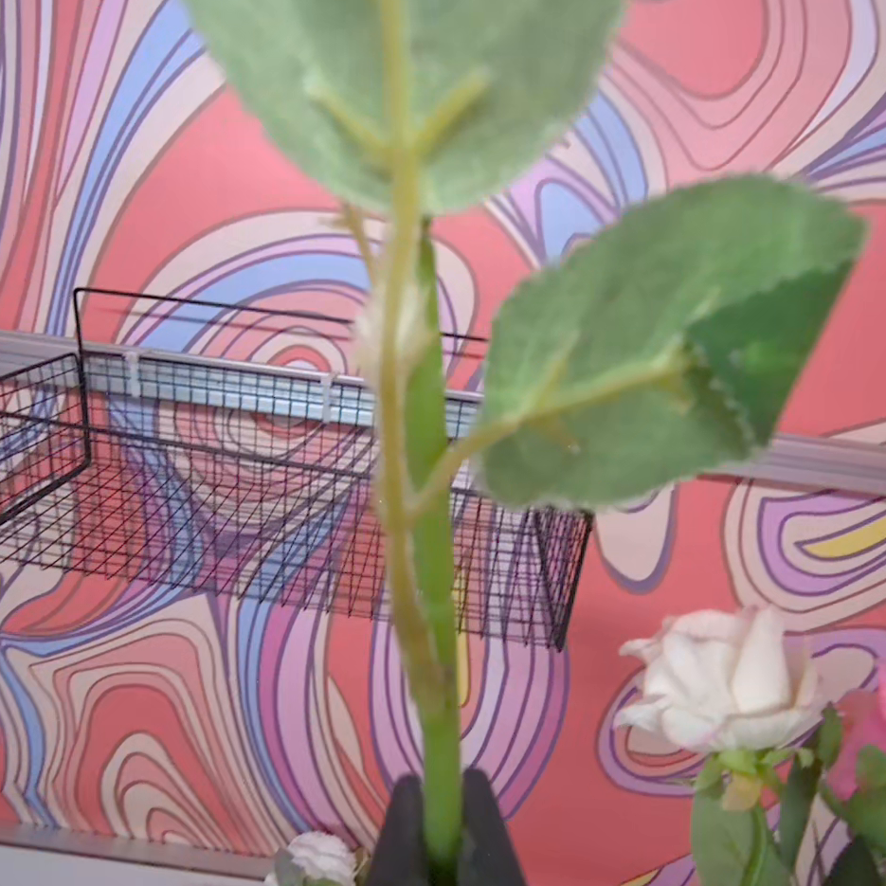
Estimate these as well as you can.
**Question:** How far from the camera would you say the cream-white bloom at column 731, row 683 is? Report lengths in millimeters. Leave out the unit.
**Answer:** 252

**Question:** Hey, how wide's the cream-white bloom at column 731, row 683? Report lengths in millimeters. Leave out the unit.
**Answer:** 69

